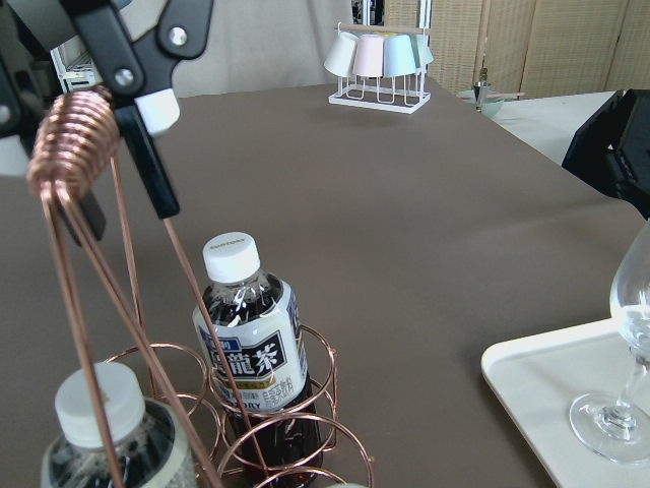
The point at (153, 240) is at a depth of 68.2 centimetres.
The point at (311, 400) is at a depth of 30.0 centimetres.
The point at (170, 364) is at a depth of 48.0 centimetres.
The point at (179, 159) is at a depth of 93.1 centimetres.
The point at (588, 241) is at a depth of 63.0 centimetres.
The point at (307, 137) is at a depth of 99.9 centimetres.
